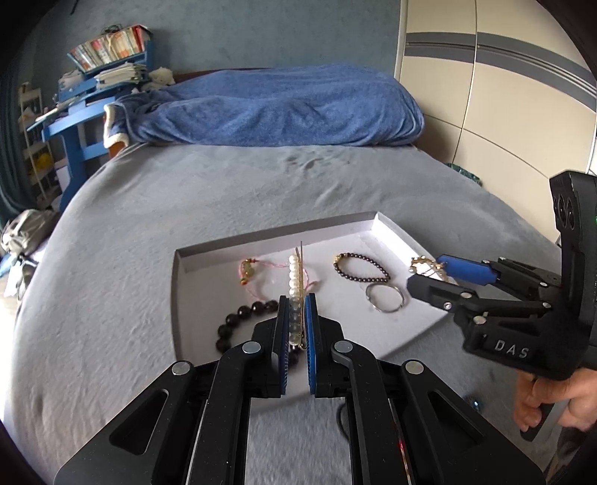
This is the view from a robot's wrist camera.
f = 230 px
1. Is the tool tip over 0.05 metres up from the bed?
yes
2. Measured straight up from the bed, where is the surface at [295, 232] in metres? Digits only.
0.03
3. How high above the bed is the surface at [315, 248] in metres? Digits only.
0.00
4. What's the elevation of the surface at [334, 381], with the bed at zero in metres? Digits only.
0.13
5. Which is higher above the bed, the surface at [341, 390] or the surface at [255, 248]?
surface at [341, 390]
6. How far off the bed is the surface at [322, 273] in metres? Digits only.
0.00
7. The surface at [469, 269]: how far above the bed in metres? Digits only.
0.10
